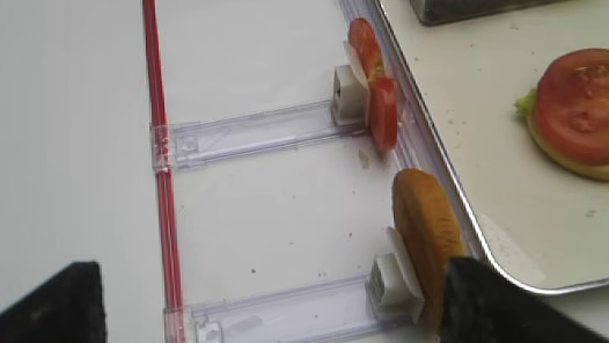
I need to move sideways to line up with the tomato slice at 586,114, and the move is 0.190 m to the right.
The forward offset of the tomato slice at 586,114 from the gripper's fingertips along the tool axis is 0.224 m.
The axial distance from the jaws to the tray at 555,230 is 0.195 m.
With respect to the gripper tips, the lateral displacement of the tray at 555,230 is 0.168 m to the right.
